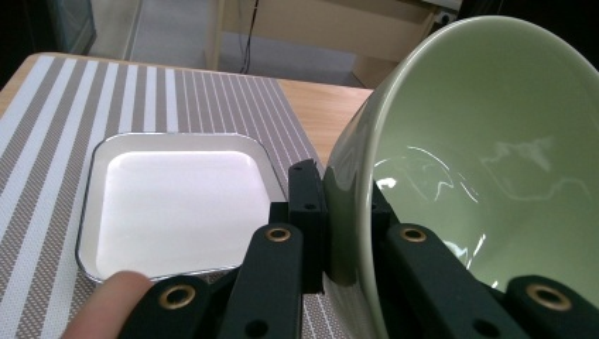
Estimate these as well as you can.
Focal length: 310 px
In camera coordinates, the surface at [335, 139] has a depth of 40 cm.
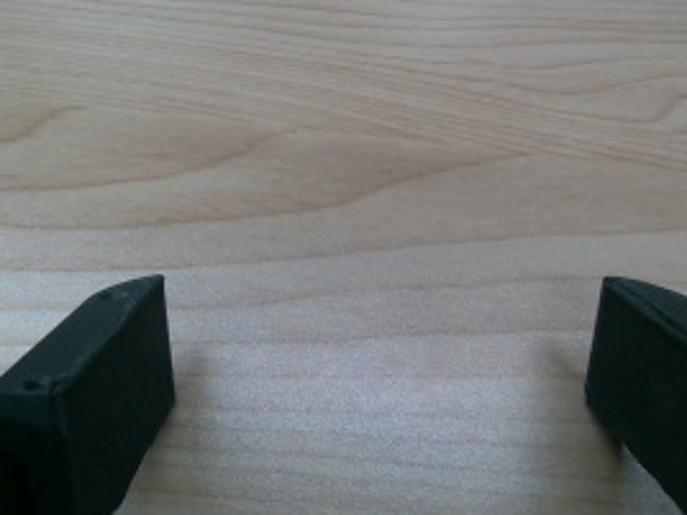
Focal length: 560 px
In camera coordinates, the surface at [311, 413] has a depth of 10 cm.
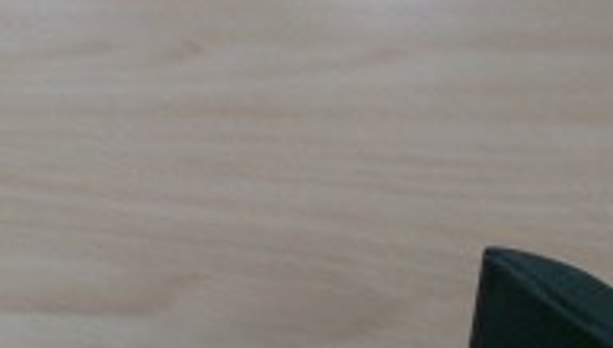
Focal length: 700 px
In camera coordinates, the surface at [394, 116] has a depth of 22 cm.
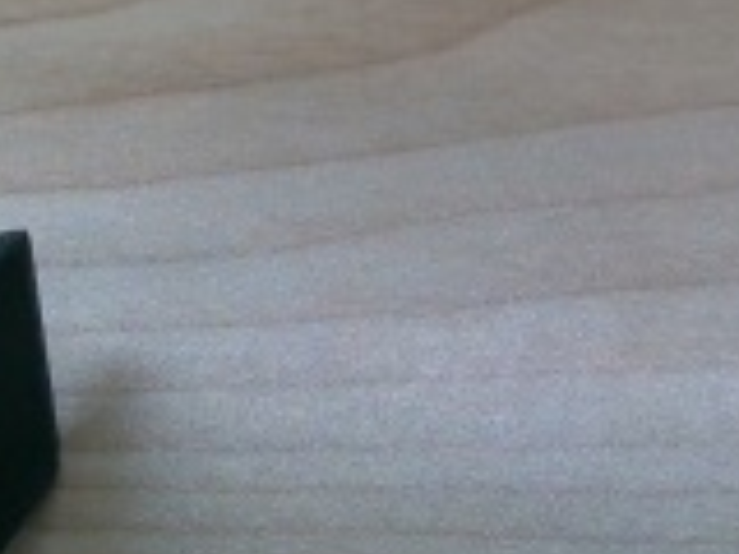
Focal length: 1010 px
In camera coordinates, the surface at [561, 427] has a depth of 10 cm.
